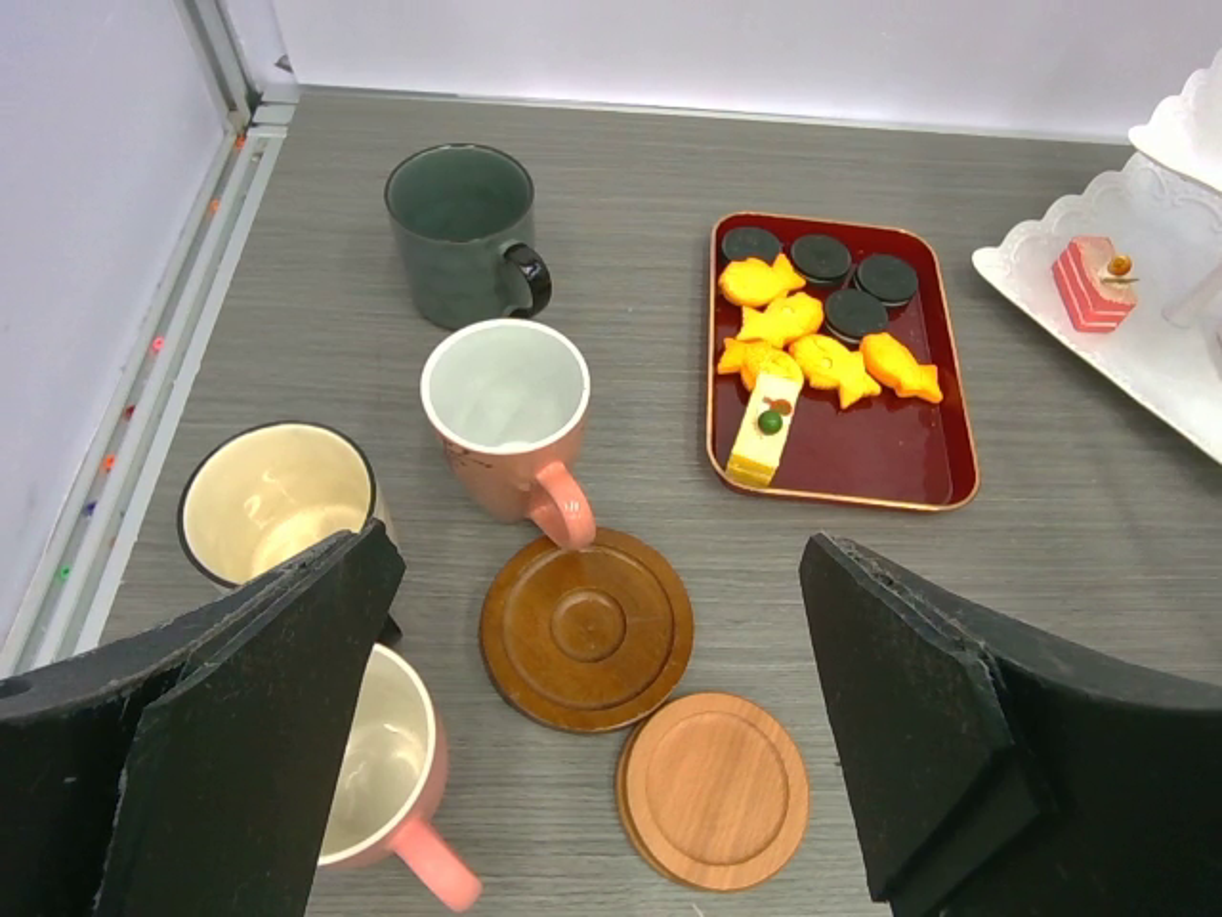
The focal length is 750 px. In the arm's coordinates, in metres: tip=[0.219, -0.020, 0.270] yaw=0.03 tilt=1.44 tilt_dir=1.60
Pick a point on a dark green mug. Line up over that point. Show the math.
Dark green mug: pixel (461, 199)
Going straight down, the gripper lands at: (573, 780)
Gap right in the image: about -0.084 m
Gap up in the image: about 0.348 m
Image right, in the arm's axes = (cos(yaw), sin(yaw)) = (cos(0.03), sin(0.03)) = (1.000, 0.030)
Image up, in the arm's axes = (-sin(yaw), cos(yaw)) = (-0.030, 1.000)
Move = gap right * image right + gap up * image up = -0.084 * (1.000, 0.030) + 0.348 * (-0.030, 1.000) = (-0.094, 0.345) m
New position = tip + move = (0.219, -0.020) + (-0.094, 0.345) = (0.125, 0.325) m
Distance to move = sqrt((-0.094)^2 + 0.345^2) = 0.358 m
Lined up already (within 0.02 m)? 0.358 >= 0.02, so no
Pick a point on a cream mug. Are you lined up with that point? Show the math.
Cream mug: pixel (281, 486)
Going straight down, the gripper lands at: (573, 780)
Gap right in the image: about -0.155 m
Gap up in the image: about 0.133 m
Image right, in the arm's axes = (cos(yaw), sin(yaw)) = (cos(0.03), sin(0.03)) = (1.000, 0.030)
Image up, in the arm's axes = (-sin(yaw), cos(yaw)) = (-0.030, 1.000)
Move = gap right * image right + gap up * image up = -0.155 * (1.000, 0.030) + 0.133 * (-0.030, 1.000) = (-0.159, 0.128) m
New position = tip + move = (0.219, -0.020) + (-0.159, 0.128) = (0.060, 0.108) m
Distance to move = sqrt((-0.159)^2 + 0.128^2) = 0.204 m
Lined up (within 0.02 m)? 0.204 >= 0.02, so no
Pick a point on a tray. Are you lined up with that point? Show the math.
Tray: pixel (902, 453)
Going straight down, the gripper lands at: (573, 780)
Gap right in the image: about 0.204 m
Gap up in the image: about 0.194 m
Image right, in the arm's axes = (cos(yaw), sin(yaw)) = (cos(0.03), sin(0.03)) = (1.000, 0.030)
Image up, in the arm's axes = (-sin(yaw), cos(yaw)) = (-0.030, 1.000)
Move = gap right * image right + gap up * image up = 0.204 * (1.000, 0.030) + 0.194 * (-0.030, 1.000) = (0.198, 0.200) m
New position = tip + move = (0.219, -0.020) + (0.198, 0.200) = (0.417, 0.180) m
Distance to move = sqrt(0.198^2 + 0.200^2) = 0.281 m
Lined up (within 0.02 m)? 0.281 >= 0.02, so no
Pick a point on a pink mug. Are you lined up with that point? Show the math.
Pink mug: pixel (506, 381)
Going straight down, the gripper lands at: (573, 780)
Gap right in the image: about -0.042 m
Gap up in the image: about 0.193 m
Image right, in the arm's axes = (cos(yaw), sin(yaw)) = (cos(0.03), sin(0.03)) = (1.000, 0.030)
Image up, in the arm's axes = (-sin(yaw), cos(yaw)) = (-0.030, 1.000)
Move = gap right * image right + gap up * image up = -0.042 * (1.000, 0.030) + 0.193 * (-0.030, 1.000) = (-0.048, 0.192) m
New position = tip + move = (0.219, -0.020) + (-0.048, 0.192) = (0.171, 0.172) m
Distance to move = sqrt((-0.048)^2 + 0.192^2) = 0.198 m
Lined up (within 0.02 m)? 0.198 >= 0.02, so no
